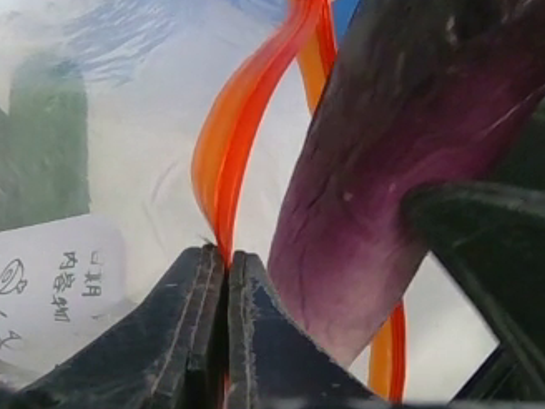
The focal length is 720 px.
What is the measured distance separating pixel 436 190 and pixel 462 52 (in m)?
0.031

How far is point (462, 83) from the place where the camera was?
0.136 meters

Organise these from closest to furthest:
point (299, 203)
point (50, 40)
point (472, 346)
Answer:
1. point (299, 203)
2. point (50, 40)
3. point (472, 346)

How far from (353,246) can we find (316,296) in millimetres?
17

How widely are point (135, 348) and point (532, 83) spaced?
0.090 meters

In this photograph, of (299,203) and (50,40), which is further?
(50,40)

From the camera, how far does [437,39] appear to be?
0.133 metres

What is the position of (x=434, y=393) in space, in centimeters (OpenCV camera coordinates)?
(12.1, 14.1, 54.7)

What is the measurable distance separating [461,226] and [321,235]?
3.0 cm

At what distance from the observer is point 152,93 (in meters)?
0.446

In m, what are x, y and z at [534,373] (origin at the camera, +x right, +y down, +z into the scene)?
(0.059, 0.038, 0.165)

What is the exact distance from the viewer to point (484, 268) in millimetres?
158

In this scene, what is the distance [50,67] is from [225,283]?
32.9 centimetres

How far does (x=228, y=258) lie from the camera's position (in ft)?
0.450

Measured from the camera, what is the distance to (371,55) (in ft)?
0.481

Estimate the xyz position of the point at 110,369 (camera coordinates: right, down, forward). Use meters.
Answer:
(-0.019, 0.019, 0.085)

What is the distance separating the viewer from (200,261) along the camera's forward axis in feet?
0.438

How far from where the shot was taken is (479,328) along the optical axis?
600mm

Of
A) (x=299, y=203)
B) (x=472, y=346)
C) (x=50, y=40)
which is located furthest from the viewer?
(x=472, y=346)

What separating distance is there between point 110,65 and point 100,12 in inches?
1.43

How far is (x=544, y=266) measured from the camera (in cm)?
15.4
